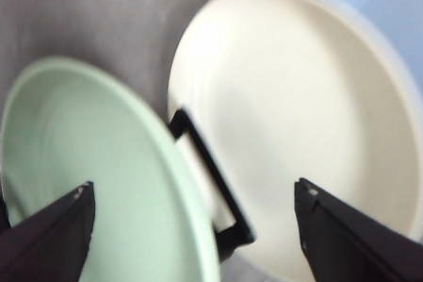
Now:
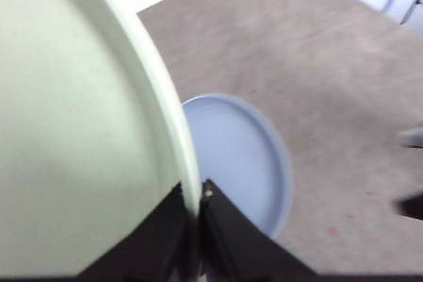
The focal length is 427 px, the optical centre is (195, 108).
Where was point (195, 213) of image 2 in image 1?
on the gripper
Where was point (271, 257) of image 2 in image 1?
on the gripper
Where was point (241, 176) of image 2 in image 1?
out of view
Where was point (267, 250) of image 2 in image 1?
on the gripper
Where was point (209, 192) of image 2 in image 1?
on the gripper
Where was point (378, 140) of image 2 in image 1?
out of view
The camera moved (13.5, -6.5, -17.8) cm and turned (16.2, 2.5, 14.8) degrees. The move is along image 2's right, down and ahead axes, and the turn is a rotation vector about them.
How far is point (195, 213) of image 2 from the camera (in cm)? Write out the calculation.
In image 1: it moves with the camera, so can't triangulate
Depth ≈ 11.6 cm
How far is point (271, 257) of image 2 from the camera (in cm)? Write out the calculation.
In image 1: it moves with the camera, so can't triangulate
Depth ≈ 8.5 cm
